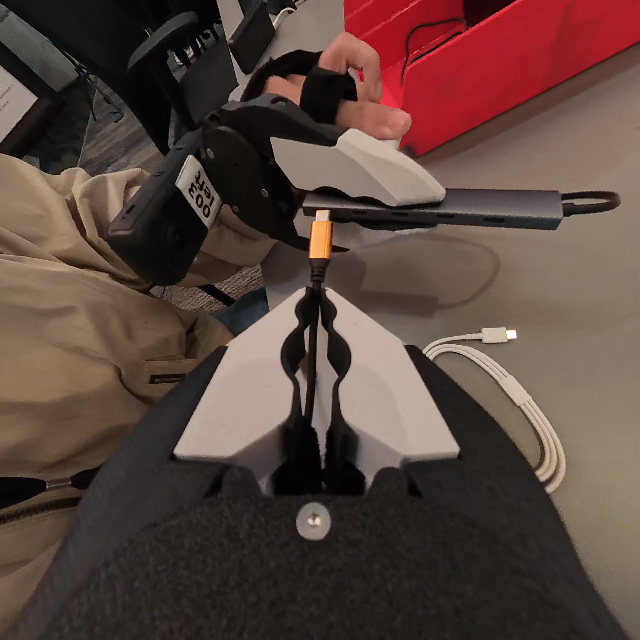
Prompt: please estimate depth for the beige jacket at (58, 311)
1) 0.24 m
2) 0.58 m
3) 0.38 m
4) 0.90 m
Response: 1)

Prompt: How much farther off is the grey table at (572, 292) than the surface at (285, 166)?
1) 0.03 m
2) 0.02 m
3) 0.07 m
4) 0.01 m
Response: 3)

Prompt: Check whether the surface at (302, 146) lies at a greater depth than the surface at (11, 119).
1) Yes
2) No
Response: 2)

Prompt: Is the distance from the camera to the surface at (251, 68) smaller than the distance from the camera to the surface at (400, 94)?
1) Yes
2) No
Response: 2)

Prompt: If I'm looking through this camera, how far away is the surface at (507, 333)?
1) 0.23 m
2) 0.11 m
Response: 1)

